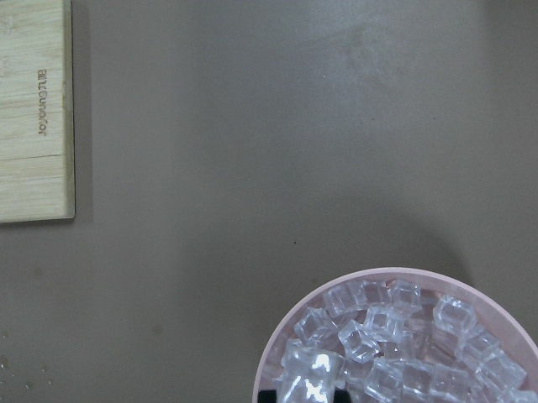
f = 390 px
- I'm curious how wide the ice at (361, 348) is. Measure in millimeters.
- roughly 23 mm
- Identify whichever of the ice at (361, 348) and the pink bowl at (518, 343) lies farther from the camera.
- The ice is further away.
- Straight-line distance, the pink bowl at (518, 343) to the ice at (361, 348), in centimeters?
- Just about 10.8 cm.
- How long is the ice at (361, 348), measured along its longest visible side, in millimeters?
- Approximately 33 mm.
